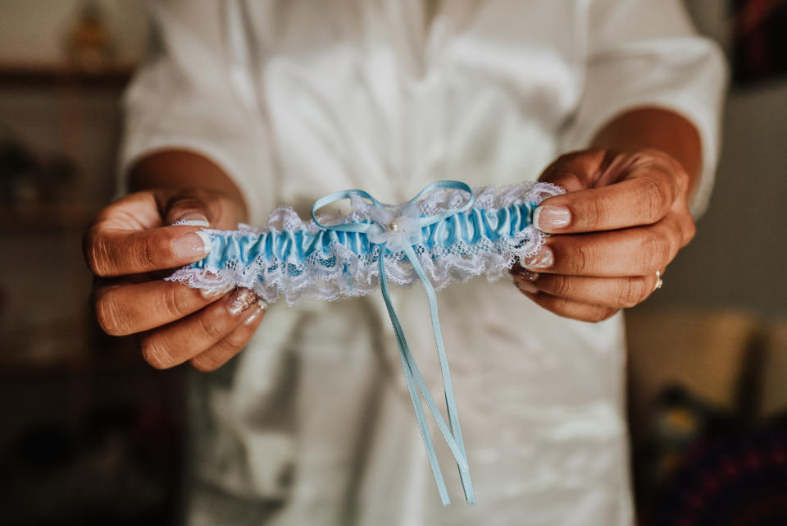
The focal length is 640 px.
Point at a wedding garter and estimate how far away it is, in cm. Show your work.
Pixel: (384, 256)
Edges: (180, 269), (534, 253)
Size in the image = √((534 − 180)² + (269 − 253)²) = 354 px
Physical size ≈ 18.2 cm
Depth = focal length × physical size ÷ size in the image = 640 × 18.2 ÷ 354 = 32.9 cm
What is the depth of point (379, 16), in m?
0.426
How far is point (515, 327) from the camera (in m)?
0.433
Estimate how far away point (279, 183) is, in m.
0.459
